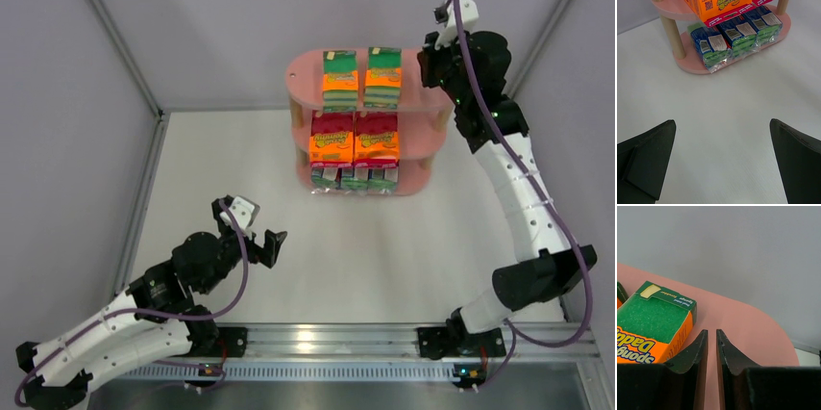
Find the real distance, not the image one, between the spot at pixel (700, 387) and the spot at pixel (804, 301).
47.5cm
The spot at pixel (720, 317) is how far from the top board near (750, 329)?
4.5cm
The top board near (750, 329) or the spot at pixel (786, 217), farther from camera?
the spot at pixel (786, 217)
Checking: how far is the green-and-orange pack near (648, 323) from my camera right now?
16.8cm
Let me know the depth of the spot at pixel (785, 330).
60.8cm
